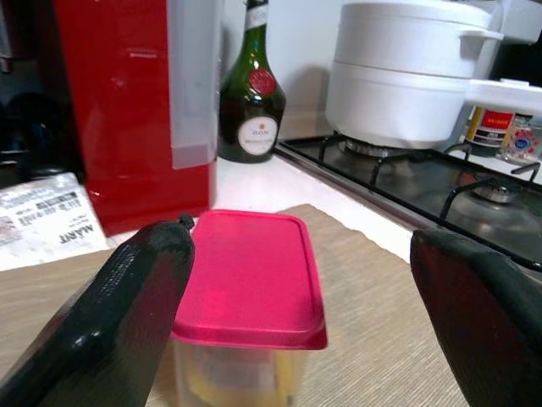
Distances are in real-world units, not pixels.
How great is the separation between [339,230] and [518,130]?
0.51m

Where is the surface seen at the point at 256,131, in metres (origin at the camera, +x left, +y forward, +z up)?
(0.023, 0.456, 0.095)

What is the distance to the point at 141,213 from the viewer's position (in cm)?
29.4

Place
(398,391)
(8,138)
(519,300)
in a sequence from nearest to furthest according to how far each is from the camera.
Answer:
(519,300) → (398,391) → (8,138)

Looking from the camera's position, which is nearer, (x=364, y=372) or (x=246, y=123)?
(x=364, y=372)

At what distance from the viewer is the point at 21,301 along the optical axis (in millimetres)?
212

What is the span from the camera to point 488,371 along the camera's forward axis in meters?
0.07

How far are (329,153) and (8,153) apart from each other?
1.274 feet

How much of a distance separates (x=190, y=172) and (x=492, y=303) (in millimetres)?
274

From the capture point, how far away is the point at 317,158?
1.630 feet

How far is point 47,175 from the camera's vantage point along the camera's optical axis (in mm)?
253

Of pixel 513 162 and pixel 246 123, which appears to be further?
pixel 513 162

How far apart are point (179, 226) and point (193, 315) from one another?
0.05 meters

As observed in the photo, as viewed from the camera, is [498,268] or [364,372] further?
[364,372]

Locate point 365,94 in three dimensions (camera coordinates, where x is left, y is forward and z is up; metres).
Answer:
(-0.118, 0.441, 0.141)

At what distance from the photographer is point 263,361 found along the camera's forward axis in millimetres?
139

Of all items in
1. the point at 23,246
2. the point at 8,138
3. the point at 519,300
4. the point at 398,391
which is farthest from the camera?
the point at 8,138

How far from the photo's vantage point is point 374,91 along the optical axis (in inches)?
17.08

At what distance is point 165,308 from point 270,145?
1.364 ft

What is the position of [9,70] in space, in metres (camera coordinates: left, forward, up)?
(0.206, 0.267, 0.104)

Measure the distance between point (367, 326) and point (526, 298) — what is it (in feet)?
0.57

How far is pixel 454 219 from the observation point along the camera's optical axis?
1.150 ft

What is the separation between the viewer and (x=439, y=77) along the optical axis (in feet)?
1.37
